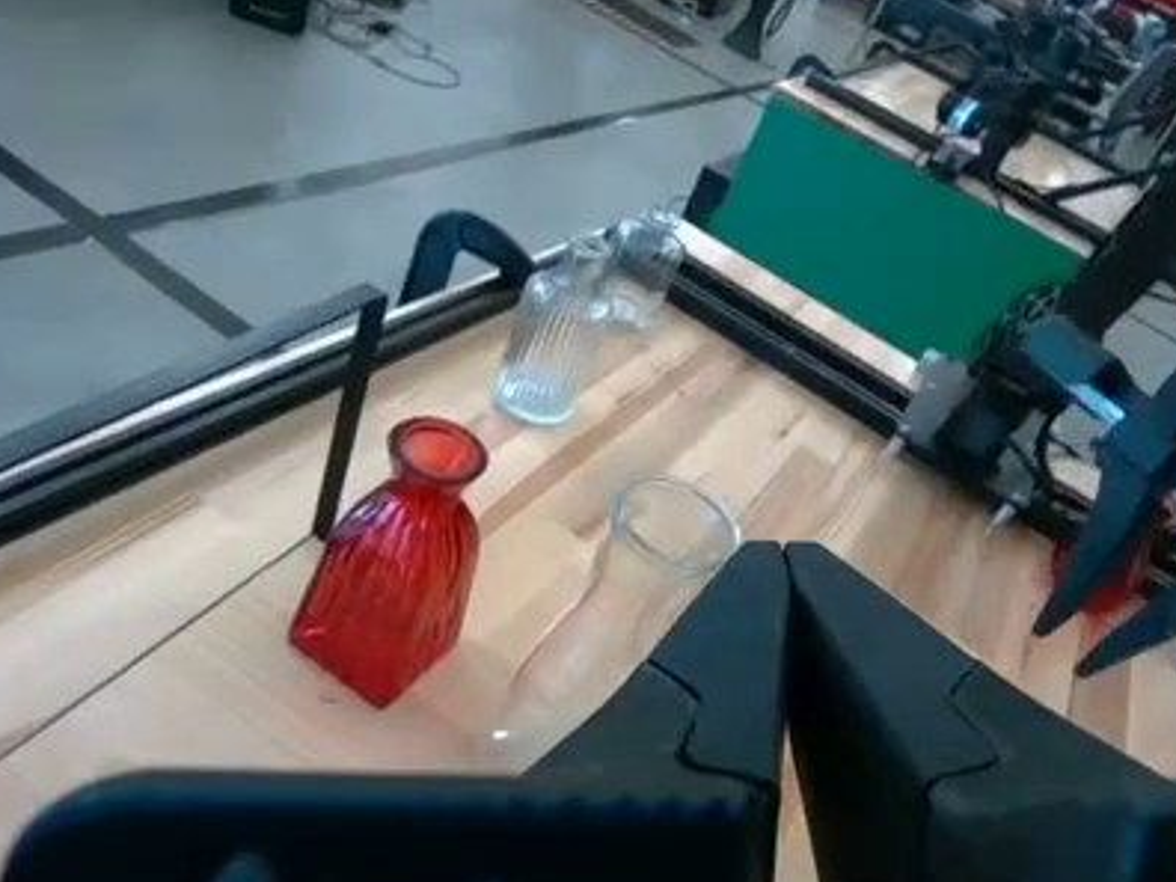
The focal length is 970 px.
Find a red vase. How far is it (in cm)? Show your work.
Location: (384, 601)
Edges: (339, 526), (466, 590)
Size in pixels = sqrt((466 - 339)^2 + (590 - 526)^2) = 142 px
Physical size: about 5.6 cm
Depth = focal length * physical size / size in pixels = 970 * 5.6 / 142 = 38.3 cm
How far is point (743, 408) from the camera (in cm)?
78.3
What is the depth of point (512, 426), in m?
0.65
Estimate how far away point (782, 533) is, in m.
0.67
